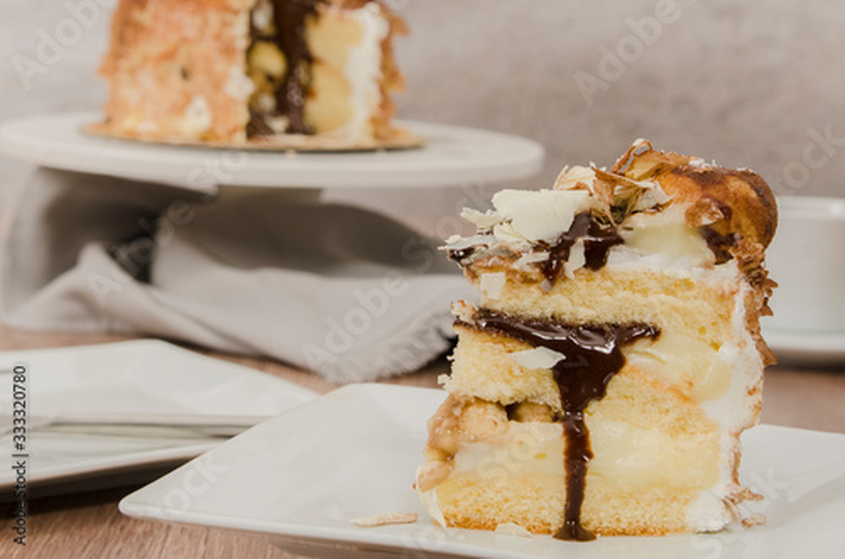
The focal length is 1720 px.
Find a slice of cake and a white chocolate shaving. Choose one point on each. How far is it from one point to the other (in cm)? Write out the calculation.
Slice of cake: at (605, 353), depth ~ 46.3 cm
White chocolate shaving: at (539, 211), depth ~ 45.5 cm
Difference in the image plane ~ 4.2 cm
Depth difference = 46.3 - 45.5 = 0.8 cm
Total distance = sqrt(difference in the image plane**2 + depth difference**2) = sqrt(4.2**2 + 0.8**2) = 4.3 cm
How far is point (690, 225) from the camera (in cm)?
45.3
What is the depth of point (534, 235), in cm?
45.8
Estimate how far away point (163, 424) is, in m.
0.49
